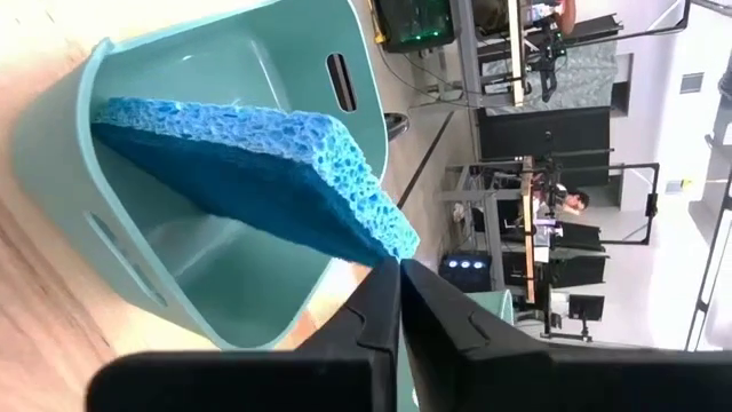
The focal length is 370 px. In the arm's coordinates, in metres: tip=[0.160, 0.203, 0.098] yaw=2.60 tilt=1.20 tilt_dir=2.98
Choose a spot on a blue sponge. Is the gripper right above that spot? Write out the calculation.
Blue sponge: pixel (247, 172)
Where the gripper would land: (158, 258)
Gap right in the image ~ -0.026 m (as if seen from straight overhead; perspective puts the point's pixel right of the landing spot)
Gap up in the image ~ 0.029 m
Image right, in the arm's axes = (cos(yaw), sin(yaw)) = (cos(2.60), sin(2.60)) = (-0.857, 0.516)
Image up, in the arm's axes = (-sin(yaw), cos(yaw)) = (-0.516, -0.857)
Move = gap right * image right + gap up * image up = -0.026 * (-0.857, 0.516) + 0.029 * (-0.516, -0.857) = (0.007, -0.038) m
Goal = tip + move = (0.160, 0.203) + (0.007, -0.038) = (0.167, 0.165) m
Distance to move = sqrt(0.007**2 + (-0.038)**2) = 0.039 m
Lined up (within 0.02 m)? 0.039 >= 0.02, so no
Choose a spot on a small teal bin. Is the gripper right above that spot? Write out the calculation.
Small teal bin: pixel (263, 57)
Where the gripper would land: (158, 258)
Gap right in the image ~ 0.053 m
Gap up in the image ~ 0.101 m
Image right, in the arm's axes = (cos(yaw), sin(yaw)) = (cos(2.60), sin(2.60)) = (-0.857, 0.516)
Image up, in the arm's axes = (-sin(yaw), cos(yaw)) = (-0.516, -0.857)
Move = gap right * image right + gap up * image up = 0.053 * (-0.857, 0.516) + 0.101 * (-0.516, -0.857) = (-0.098, -0.059) m
Goal = tip + move = (0.160, 0.203) + (-0.098, -0.059) = (0.062, 0.144) m
Distance to move = sqrt((-0.098)**2 + (-0.059)**2) = 0.114 m
Lined up (within 0.02 m)? 0.114 >= 0.02, so no
